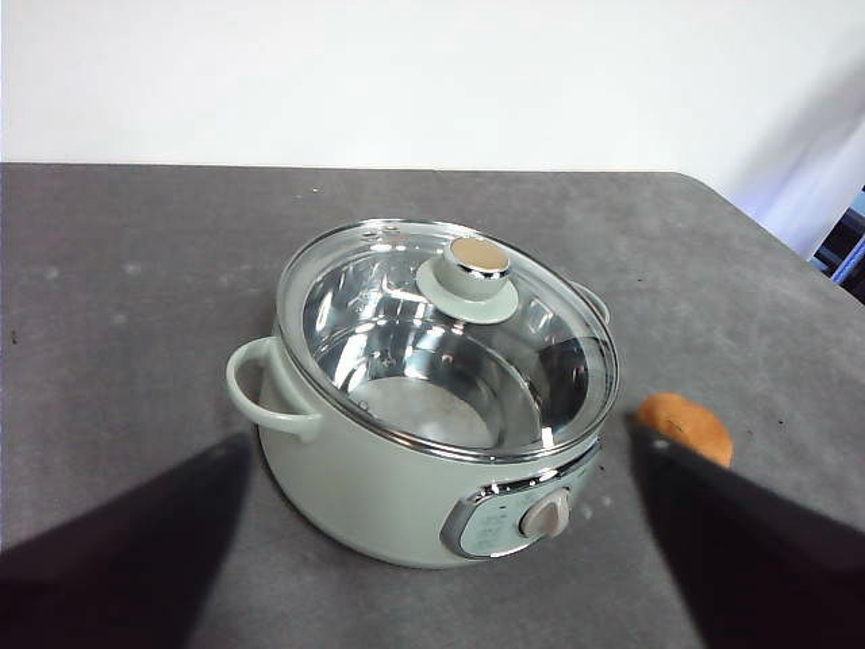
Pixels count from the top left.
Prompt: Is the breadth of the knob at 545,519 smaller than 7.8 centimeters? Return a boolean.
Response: true

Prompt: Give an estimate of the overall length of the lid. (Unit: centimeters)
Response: approx. 23.2 centimeters

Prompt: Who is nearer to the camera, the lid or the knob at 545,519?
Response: the knob

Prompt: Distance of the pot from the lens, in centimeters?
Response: approx. 55.2 centimeters

